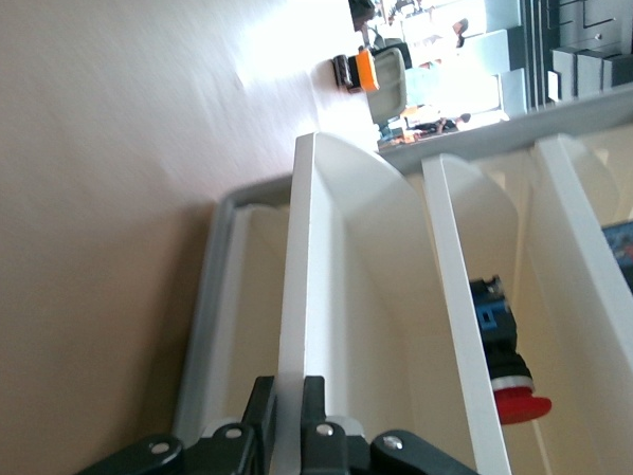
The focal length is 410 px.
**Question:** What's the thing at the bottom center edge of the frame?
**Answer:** It's the robot's black gripper, with its two fingers on either side of a thin white panel.

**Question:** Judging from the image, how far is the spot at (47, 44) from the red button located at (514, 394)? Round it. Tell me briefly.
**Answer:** Somewhere around 28 cm.

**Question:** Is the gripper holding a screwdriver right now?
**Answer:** No, no screwdriver there.

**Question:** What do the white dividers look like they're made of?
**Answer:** They look like smooth plastic.

